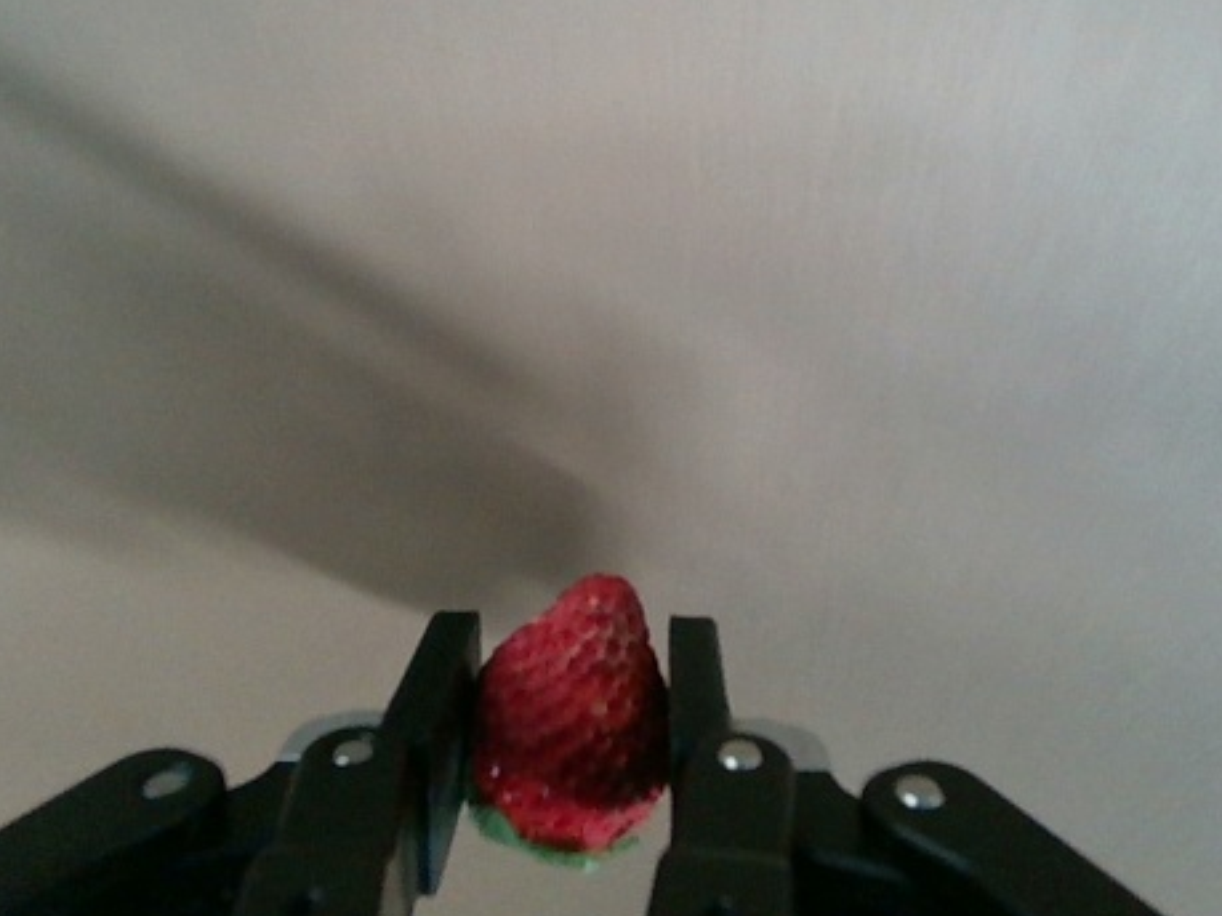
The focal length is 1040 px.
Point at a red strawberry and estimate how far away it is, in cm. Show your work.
Position in the image: (571, 712)
Edges: (569, 587), (569, 850)
Size in the image = 850 − 587 = 263 px
Actual size ≈ 3.4 cm
Depth = focal length × actual size ÷ size in the image = 1040 × 3.4 ÷ 263 = 13.4 cm
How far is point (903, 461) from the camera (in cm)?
17.0
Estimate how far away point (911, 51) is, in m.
0.146
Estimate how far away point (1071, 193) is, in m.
0.154
